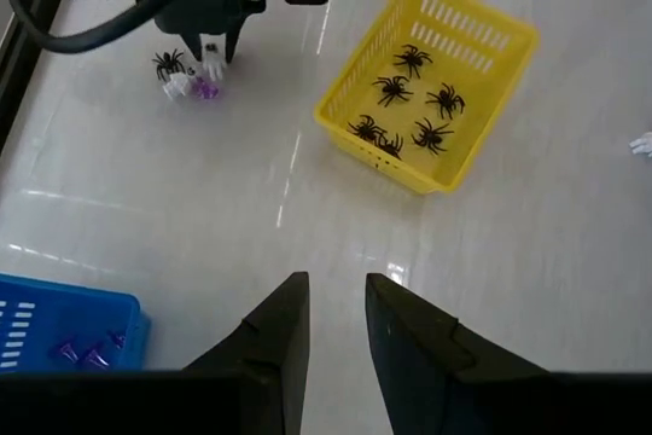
Should a person facing the camera turn right to look at the black spider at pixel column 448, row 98?
no
Scanning the image from right to left, would you reach the black spider before or after the gripper?
before
